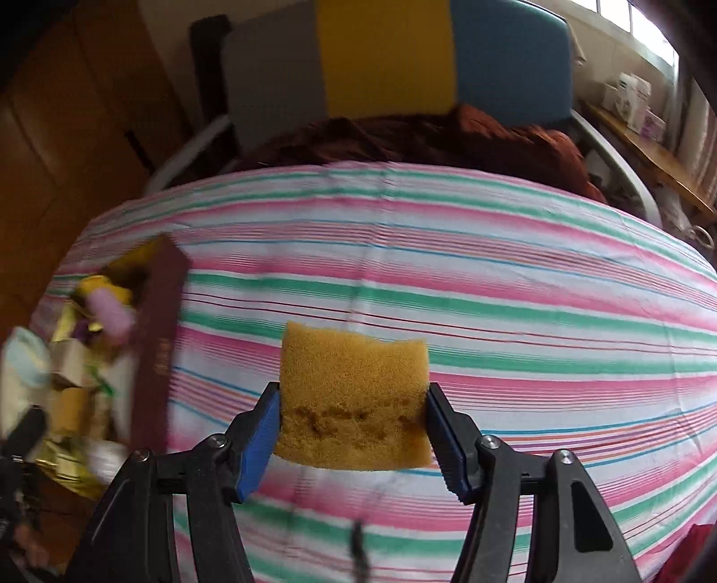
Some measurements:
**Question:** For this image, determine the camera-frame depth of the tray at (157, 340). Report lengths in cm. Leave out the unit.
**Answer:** 19.9

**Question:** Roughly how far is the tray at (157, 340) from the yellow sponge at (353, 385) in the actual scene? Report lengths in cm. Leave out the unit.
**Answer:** 19.7

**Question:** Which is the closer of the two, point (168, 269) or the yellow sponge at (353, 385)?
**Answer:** yellow sponge at (353, 385)

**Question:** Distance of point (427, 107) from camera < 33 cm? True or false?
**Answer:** False

